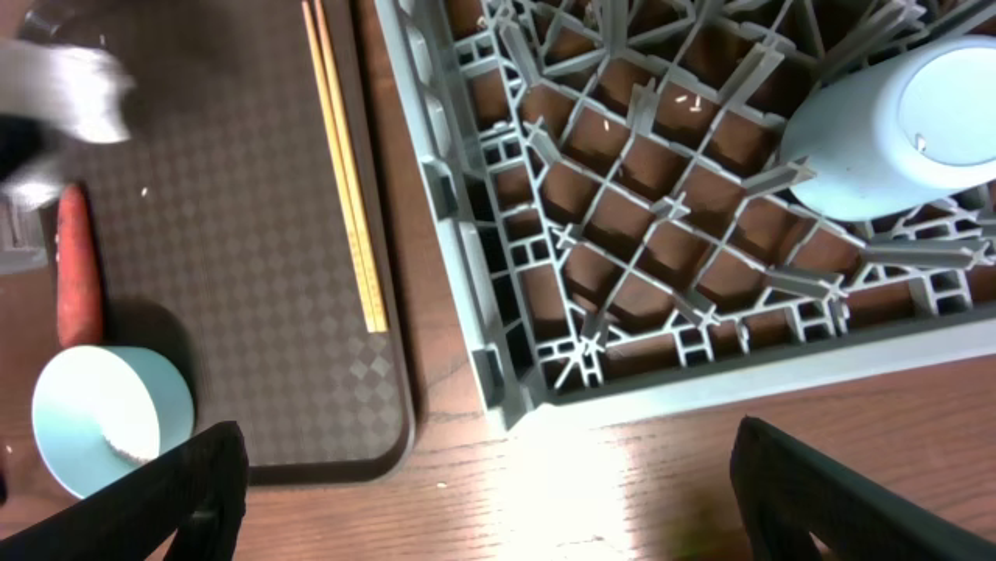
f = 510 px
Input: How much reach is still needed along the approach axis to get level with the pale blue cup at (112,391)? (Unit: centimeters) Return JSON.
Output: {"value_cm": 25.0}
Input: Compute the lateral displacement of the pale blue cup at (112,391) from the center of the fingertips. (Unit: centimeters) Return JSON. Positive means right.
Output: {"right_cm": -30.5}
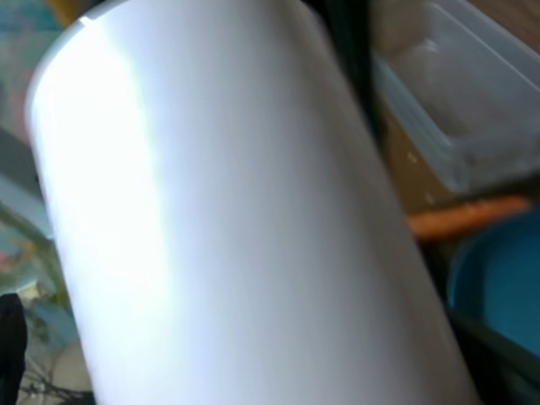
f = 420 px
Input: How much reach is still needed along the approach axis to get level with the carrot at (448,222)? (Unit: centimeters) Return JSON.
Output: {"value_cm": 30.1}
Input: Compute the lateral displacement of the carrot at (448,222) from the center of the fingertips. (Unit: centimeters) Return JSON. Positive means right.
Output: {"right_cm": 23.5}
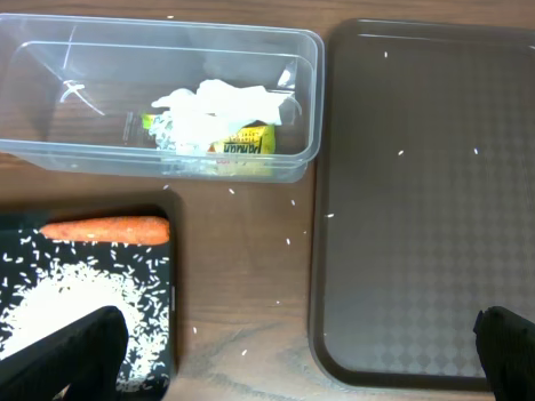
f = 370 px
Input: How much reach is still needed along the approach axis to get level with the carrot at (133,230)? (Unit: centimeters) Return JSON.
Output: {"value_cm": 23.9}
Input: Compute the lateral displacement of the carrot at (133,230) from the center of the fingertips. (Unit: centimeters) Return JSON. Count right as positive.
Output: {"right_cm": -16.7}
